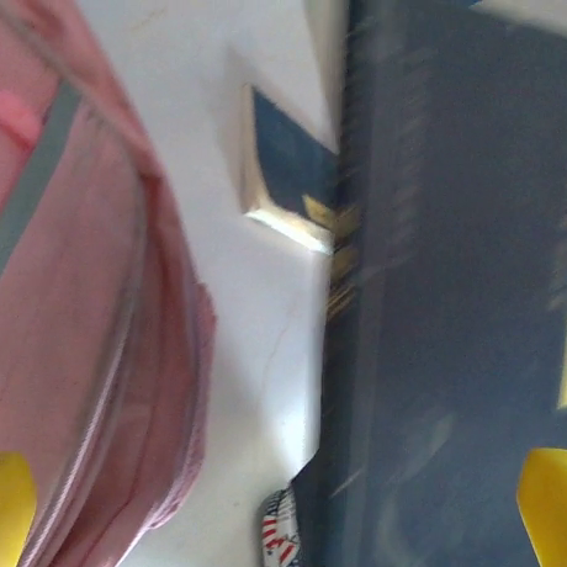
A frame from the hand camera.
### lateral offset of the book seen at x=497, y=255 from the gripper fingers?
2.4 in right

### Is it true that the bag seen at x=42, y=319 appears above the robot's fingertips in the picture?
yes

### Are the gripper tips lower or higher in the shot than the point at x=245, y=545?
higher

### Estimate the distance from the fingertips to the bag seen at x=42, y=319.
approx. 4.7 in

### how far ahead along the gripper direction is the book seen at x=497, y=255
approx. 2.1 in

